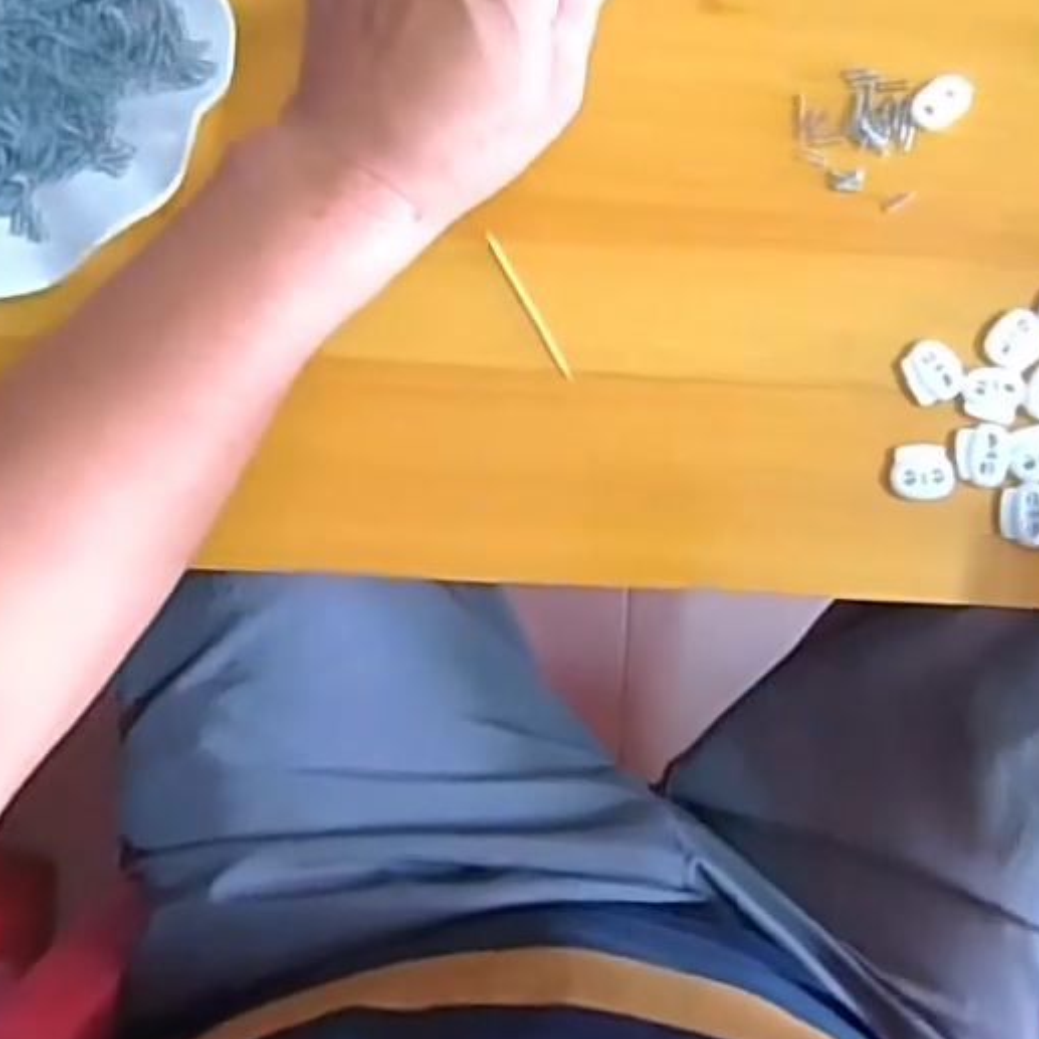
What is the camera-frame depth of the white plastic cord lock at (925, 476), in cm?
40.0
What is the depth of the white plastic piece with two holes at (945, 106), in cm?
41.5
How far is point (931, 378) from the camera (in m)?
0.404
